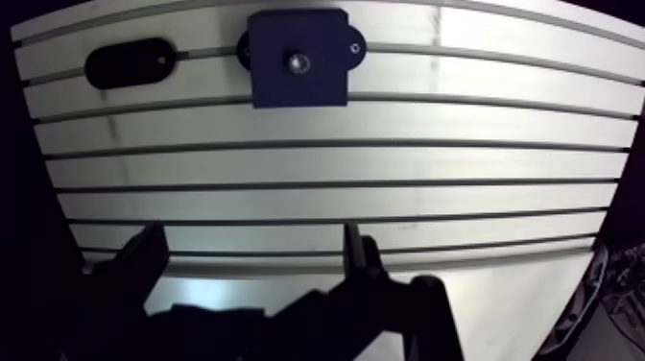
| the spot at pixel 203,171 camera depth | 0.393 m |
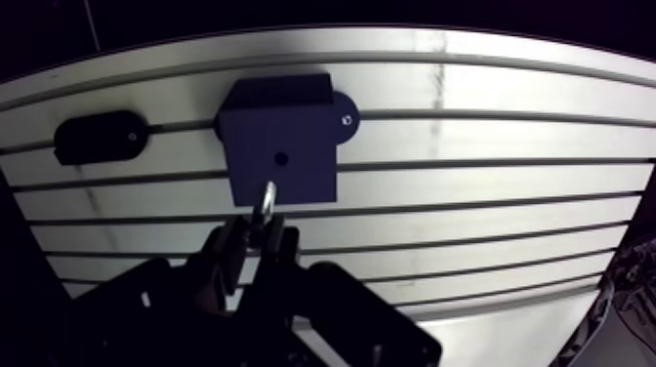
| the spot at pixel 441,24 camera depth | 0.270 m |
